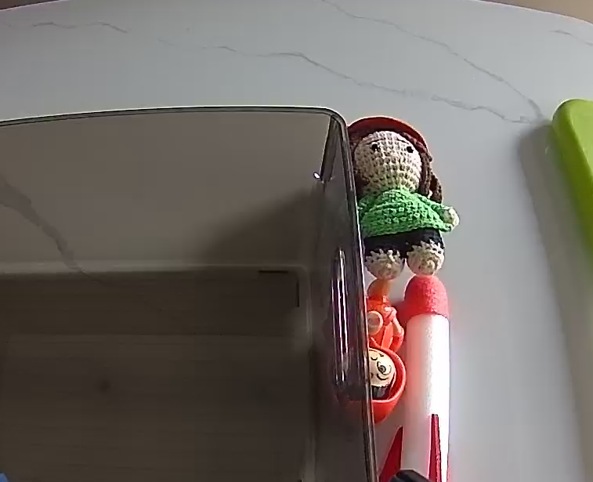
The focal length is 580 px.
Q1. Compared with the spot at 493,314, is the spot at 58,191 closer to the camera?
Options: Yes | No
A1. Yes

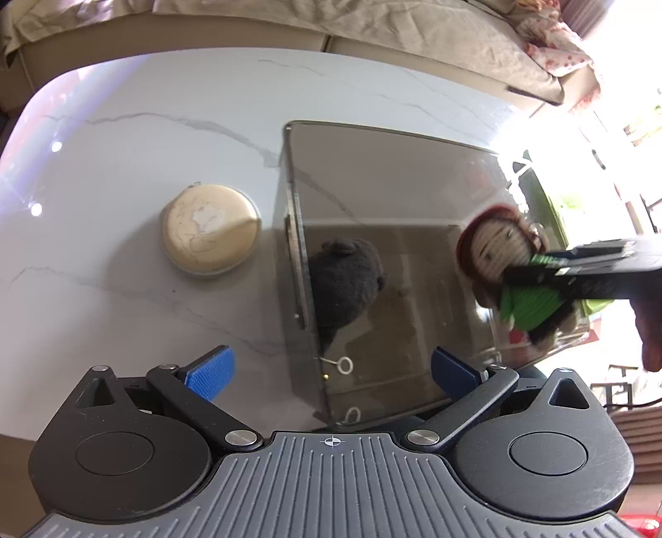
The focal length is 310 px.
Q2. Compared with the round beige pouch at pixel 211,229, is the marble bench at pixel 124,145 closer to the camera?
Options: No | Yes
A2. No

